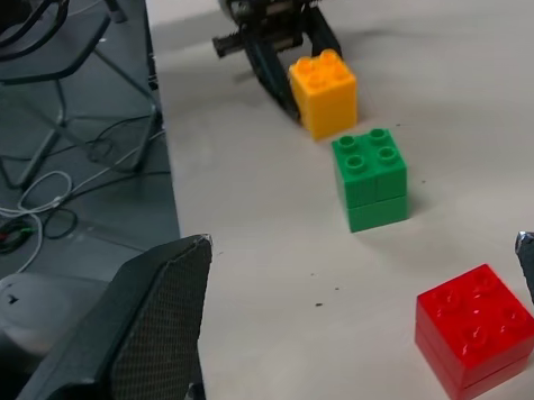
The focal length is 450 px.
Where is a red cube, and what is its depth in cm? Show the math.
Pixel: (477, 330)
Edges: (446, 282), (503, 376)
Apparent size = √((503 − 446)² + (376 − 282)²) = 110 px
Real size ≈ 3.9 cm
Depth = focal length × real size / apparent size = 450 × 3.9 / 110 = 16.0 cm
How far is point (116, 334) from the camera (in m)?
0.06
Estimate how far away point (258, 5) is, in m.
0.29
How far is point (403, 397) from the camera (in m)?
0.17
